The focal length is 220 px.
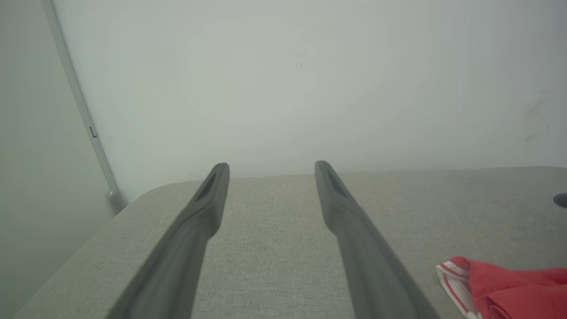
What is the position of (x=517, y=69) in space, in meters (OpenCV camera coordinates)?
(0.691, -0.241, 0.602)

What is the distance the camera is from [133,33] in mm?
586

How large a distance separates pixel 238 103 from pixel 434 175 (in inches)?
21.37

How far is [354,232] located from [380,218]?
0.322 metres

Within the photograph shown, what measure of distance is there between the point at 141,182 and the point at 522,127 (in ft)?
4.250

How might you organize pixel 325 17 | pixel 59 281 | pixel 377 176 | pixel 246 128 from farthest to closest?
1. pixel 246 128
2. pixel 325 17
3. pixel 377 176
4. pixel 59 281

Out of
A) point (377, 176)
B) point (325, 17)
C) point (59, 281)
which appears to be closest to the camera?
point (59, 281)

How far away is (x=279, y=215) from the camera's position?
1.228 feet

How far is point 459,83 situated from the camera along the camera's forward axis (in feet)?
2.035

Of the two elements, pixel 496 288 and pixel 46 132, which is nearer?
pixel 496 288

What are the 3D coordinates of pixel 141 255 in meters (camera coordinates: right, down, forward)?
(-0.209, 0.154, 0.313)

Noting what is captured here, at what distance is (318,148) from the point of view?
2.278 ft

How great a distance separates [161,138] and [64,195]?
0.299m

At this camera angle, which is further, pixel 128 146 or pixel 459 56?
pixel 128 146

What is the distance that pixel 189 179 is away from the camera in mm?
755

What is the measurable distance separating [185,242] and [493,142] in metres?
0.944

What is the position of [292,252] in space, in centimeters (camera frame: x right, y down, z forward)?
(1.3, 13.9, 29.6)

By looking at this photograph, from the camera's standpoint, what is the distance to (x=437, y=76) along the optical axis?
24.21 inches

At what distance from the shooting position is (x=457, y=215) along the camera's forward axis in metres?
0.344

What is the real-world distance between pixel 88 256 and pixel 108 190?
512 mm

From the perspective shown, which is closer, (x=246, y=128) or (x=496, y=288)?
(x=496, y=288)

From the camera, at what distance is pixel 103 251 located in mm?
332

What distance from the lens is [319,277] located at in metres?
0.260
